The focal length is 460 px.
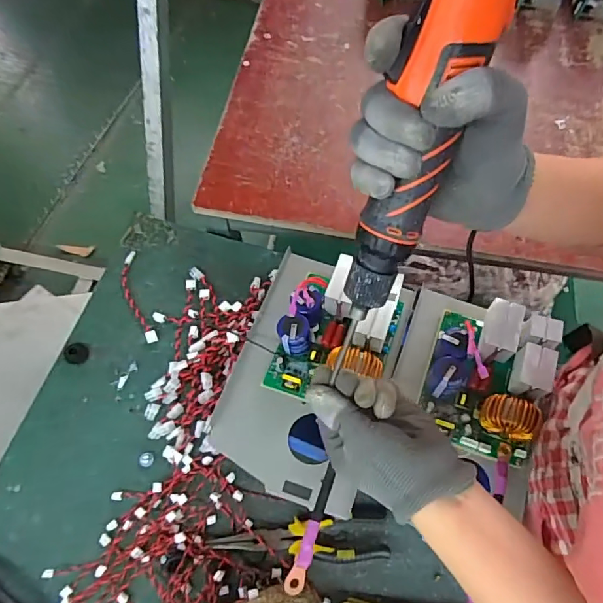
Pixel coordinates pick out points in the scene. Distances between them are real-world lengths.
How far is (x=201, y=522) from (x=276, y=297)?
0.269 metres

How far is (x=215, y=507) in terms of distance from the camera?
53.4cm

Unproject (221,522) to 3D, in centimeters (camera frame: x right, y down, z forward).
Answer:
(-9.2, 25.8, 53.6)

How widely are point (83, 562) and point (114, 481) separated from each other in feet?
0.288

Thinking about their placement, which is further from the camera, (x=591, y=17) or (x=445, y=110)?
(x=591, y=17)

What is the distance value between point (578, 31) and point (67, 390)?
101.3 centimetres

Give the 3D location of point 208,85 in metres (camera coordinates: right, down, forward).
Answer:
(-0.369, -0.871, 1.985)

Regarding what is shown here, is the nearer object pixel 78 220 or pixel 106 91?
pixel 78 220

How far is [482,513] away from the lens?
29.0 cm

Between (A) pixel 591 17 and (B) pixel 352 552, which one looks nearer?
(B) pixel 352 552

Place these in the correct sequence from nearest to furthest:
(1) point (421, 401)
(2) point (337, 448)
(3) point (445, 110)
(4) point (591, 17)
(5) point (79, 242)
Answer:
(3) point (445, 110) → (2) point (337, 448) → (1) point (421, 401) → (4) point (591, 17) → (5) point (79, 242)

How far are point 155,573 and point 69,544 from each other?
0.346ft

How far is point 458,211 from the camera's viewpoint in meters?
0.297

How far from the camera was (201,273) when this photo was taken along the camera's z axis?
2.208ft

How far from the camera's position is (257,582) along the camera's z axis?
1.638 ft

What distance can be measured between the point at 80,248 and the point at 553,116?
1.401 meters

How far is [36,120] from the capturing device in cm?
188.3

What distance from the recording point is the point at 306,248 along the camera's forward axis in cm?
67.0

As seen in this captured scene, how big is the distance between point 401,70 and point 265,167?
1.461ft

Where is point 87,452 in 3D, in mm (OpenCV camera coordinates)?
(-257, 185, 578)

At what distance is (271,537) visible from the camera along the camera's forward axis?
510mm

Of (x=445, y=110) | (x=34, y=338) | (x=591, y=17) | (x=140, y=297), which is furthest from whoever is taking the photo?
(x=34, y=338)

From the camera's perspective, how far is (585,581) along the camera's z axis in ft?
0.736
